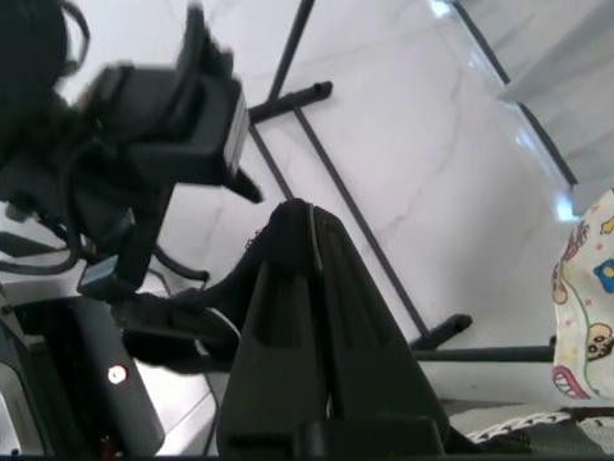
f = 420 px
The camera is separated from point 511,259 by 119.8 centimeters.
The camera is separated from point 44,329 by 60.2 centimeters.
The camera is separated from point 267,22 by 118.4 centimeters.
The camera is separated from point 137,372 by 61.2 centimeters.
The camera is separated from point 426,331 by 105.6 centimeters.
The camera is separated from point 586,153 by 127.8 centimeters.
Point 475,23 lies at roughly 139.5 centimeters from the camera.
